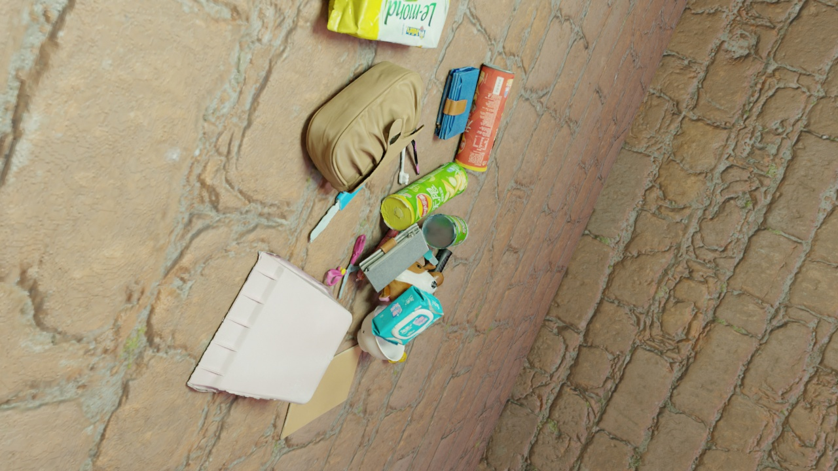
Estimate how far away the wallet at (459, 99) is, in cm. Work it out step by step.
Edge pixels: (465, 66), (448, 139)
Real span across the line of sight: about 14.5 cm
Apparent span = sqrt((465 - 448)^2 + (139 - 66)^2) = 75 px
Focal length: about 600 px
Distance = focal length * real span / apparent span = 600 * 14.5 / 75 = 116.0 cm
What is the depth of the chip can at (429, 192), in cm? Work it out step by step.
Edge pixels: (382, 220), (466, 172)
Real span across the line of sight: about 18.8 cm
Apparent span = sqrt((466 - 382)^2 + (220 - 172)^2) = 97 px
Distance = focal length * real span / apparent span = 600 * 18.8 / 97 = 116.3 cm
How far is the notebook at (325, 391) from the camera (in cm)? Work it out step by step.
Edge pixels: (361, 351), (280, 437)
Real span across the line of sight: about 23.7 cm
Apparent span = sqrt((361 - 280)^2 + (437 - 351)^2) = 118 px
Distance = focal length * real span / apparent span = 600 * 23.7 / 118 = 120.5 cm
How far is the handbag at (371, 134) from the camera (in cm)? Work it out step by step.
Edge pixels: (316, 169), (419, 75)
Real span across the line of sight: about 20.5 cm
Apparent span = sqrt((419 - 316)^2 + (169 - 75)^2) = 139 px
Distance = focal length * real span / apparent span = 600 * 20.5 / 139 = 88.5 cm
